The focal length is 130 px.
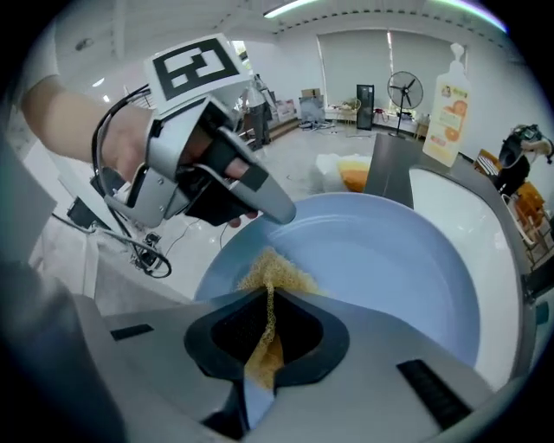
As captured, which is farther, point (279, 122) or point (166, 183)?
point (279, 122)

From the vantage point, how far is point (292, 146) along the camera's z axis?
223.1 centimetres

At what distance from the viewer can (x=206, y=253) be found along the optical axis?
3.798ft

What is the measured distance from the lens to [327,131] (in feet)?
7.998

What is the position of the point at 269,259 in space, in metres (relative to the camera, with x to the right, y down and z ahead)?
(-0.007, 0.036, 0.124)

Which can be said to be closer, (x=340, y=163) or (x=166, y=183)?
(x=166, y=183)

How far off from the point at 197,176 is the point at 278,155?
7.572 ft

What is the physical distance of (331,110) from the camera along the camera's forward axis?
2.591m

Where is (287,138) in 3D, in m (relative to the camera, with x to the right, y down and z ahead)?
(0.239, -1.785, 2.543)

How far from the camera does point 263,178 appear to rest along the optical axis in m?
0.095

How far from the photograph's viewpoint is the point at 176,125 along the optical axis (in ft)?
0.187

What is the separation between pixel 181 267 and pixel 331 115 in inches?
167.99

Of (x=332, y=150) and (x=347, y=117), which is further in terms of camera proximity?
(x=347, y=117)

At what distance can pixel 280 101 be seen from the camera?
276.6 cm

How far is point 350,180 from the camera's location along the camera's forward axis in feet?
2.397

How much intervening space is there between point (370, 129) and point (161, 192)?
3680mm

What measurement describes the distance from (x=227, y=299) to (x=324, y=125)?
3.754 m
